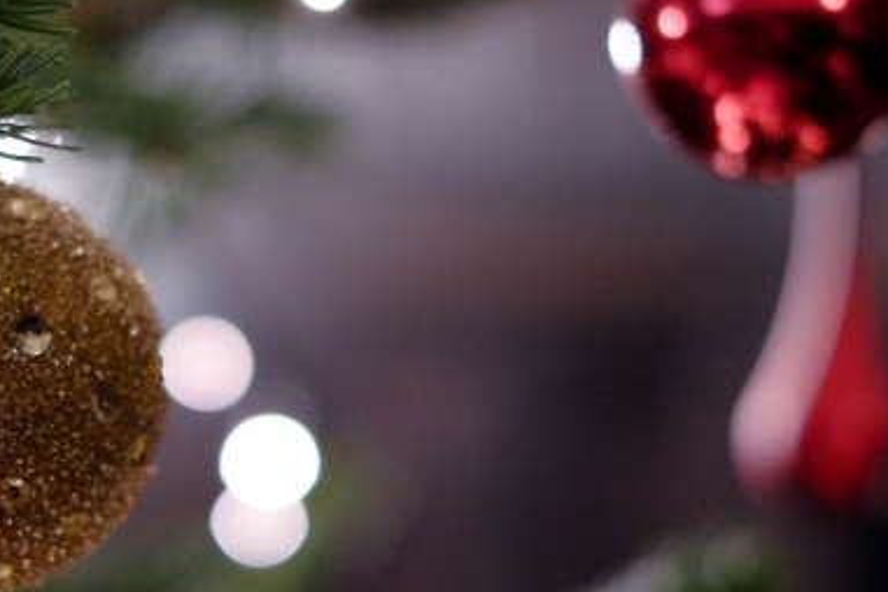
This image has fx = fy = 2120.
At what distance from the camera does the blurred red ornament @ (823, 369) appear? 53 cm
